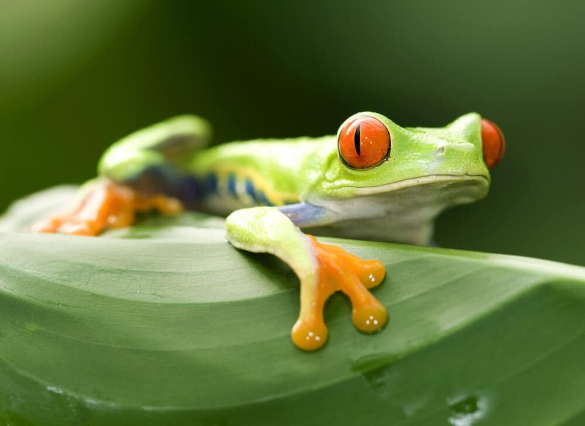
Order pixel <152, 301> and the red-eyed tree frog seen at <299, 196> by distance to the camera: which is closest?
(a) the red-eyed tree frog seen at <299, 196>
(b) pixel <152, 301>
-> (b)
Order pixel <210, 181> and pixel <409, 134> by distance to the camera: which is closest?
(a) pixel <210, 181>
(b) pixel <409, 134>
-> (b)
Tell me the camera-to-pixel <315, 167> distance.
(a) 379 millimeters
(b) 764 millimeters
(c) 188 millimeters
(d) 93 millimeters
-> (d)
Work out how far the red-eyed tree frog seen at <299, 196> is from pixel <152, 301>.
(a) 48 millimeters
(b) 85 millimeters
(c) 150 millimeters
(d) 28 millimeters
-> (d)
